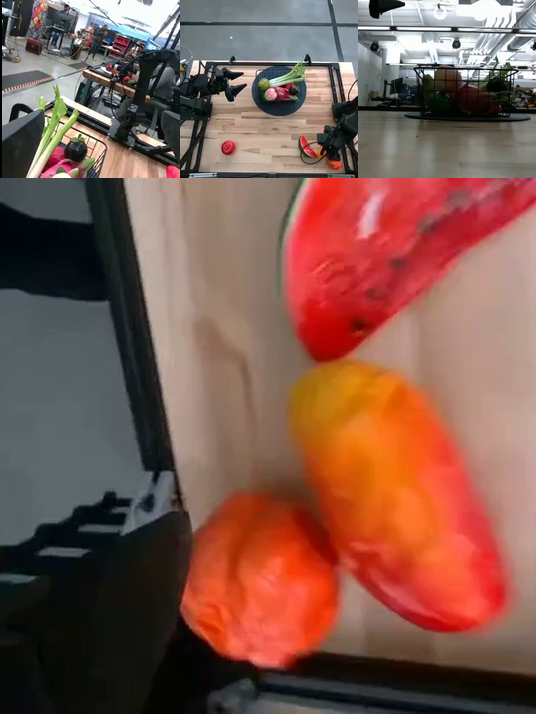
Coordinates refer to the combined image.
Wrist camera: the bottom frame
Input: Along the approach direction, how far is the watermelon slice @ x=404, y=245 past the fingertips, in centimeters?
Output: about 10.0 cm
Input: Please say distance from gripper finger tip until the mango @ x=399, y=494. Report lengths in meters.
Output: about 0.059 m
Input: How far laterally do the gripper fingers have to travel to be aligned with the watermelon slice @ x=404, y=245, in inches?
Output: right by 0.7 in
